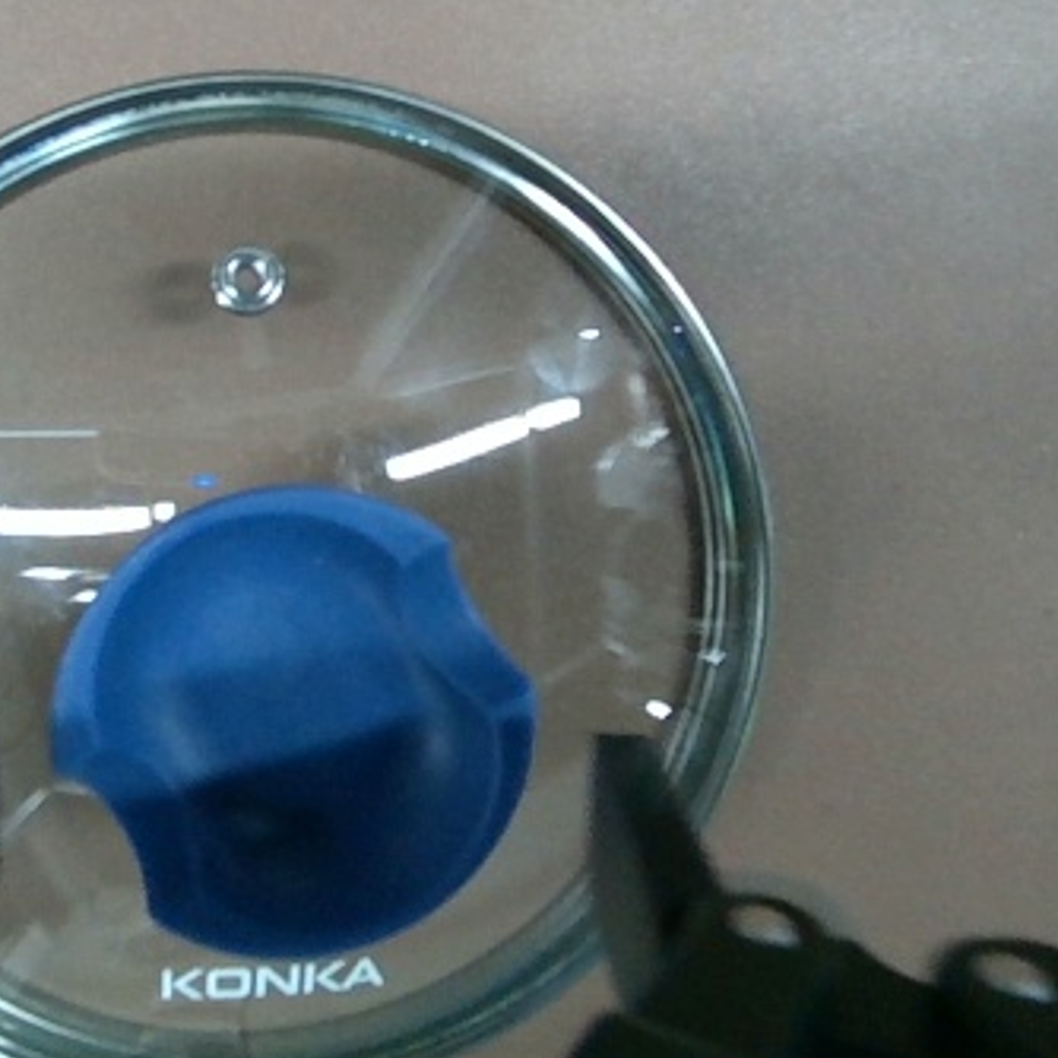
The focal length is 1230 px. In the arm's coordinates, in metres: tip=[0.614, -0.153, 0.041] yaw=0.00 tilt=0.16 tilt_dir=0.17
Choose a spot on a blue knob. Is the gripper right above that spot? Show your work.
Blue knob: at (299, 663)
Where the gripper would land: (290, 819)
Error right in the image ≈ 0.001 m
Error up in the image ≈ 0.023 m
Image right, in the arm's axes = (cos(yaw), sin(yaw)) = (cos(0.00), sin(0.00)) = (1.000, 0.000)
Image up, in the arm's axes = (-sin(yaw), cos(yaw)) = (0.000, 1.000)
Move = error right × image right + error up × image up = 0.001 × (1.000, 0.000) + 0.023 × (0.000, 1.000) = (0.001, 0.023) m
Goal = tip + move = (0.614, -0.153) + (0.001, 0.023) = (0.615, -0.130) m
Distance to move = √(0.001² + 0.023²) = 0.023 m
Lined up (within 0.02 m)? 0.023 ≥ 0.02, so no
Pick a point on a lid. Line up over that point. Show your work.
Lid: at (267, 378)
Where the gripper would land: (290, 819)
Error right in the image ≈ 0.002 m
Error up in the image ≈ 0.056 m
Image right, in the arm's axes = (cos(yaw), sin(yaw)) = (cos(0.00), sin(0.00)) = (1.000, 0.000)
Image up, in the arm's axes = (-sin(yaw), cos(yaw)) = (0.000, 1.000)
Move = error right × image right + error up × image up = 0.002 × (1.000, 0.000) + 0.056 × (0.000, 1.000) = (0.002, 0.056) m
Goal = tip + move = (0.614, -0.153) + (0.002, 0.056) = (0.616, -0.097) m
Distance to move = √(0.002² + 0.056²) = 0.056 m
Lined up before the move (within 0.02 m)? 0.056 ≥ 0.02, so no
